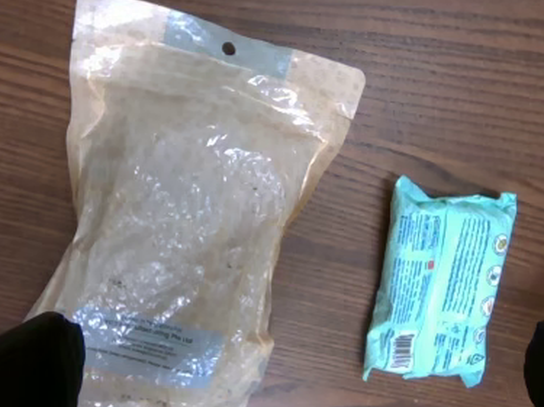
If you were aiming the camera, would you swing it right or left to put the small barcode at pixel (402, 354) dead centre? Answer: right
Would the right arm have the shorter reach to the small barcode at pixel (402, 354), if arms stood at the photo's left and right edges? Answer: yes
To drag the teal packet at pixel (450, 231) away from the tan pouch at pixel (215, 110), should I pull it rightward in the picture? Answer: yes
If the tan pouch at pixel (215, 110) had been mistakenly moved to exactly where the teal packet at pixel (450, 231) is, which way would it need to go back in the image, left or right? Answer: left
